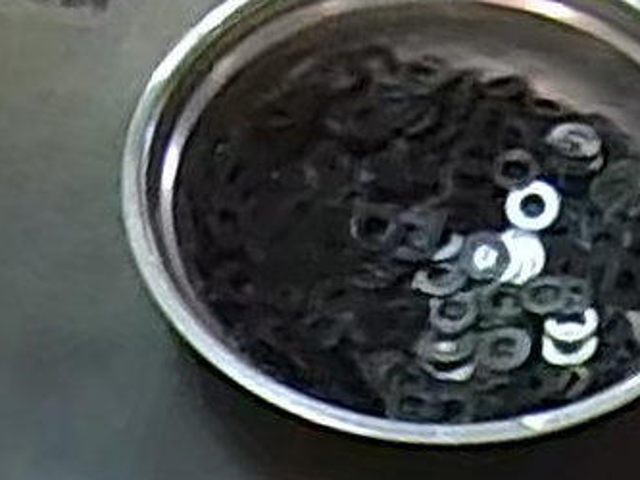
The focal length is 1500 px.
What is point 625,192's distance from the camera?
0.56m

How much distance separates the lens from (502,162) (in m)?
0.58

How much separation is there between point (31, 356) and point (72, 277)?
0.04m

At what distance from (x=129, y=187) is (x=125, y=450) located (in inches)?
3.61

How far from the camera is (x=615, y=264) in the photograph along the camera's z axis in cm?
55.3

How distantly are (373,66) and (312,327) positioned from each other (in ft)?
0.43

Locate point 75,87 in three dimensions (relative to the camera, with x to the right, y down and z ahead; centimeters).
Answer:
(-10.2, -6.5, 64.3)

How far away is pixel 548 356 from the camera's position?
53.3 centimetres

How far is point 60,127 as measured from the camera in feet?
2.07

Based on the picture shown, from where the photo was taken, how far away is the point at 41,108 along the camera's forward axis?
0.64m

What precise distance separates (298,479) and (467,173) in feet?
0.46

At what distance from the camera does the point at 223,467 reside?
524 millimetres

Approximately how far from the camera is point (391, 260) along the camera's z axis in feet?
1.86

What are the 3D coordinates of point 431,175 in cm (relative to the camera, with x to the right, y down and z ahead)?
(4.4, -2.5, 58.5)

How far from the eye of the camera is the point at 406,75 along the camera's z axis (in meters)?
0.61

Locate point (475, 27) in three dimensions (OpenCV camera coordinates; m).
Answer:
(0.063, -0.086, 0.605)

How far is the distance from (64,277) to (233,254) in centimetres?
6.9

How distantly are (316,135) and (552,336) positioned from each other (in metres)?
0.12
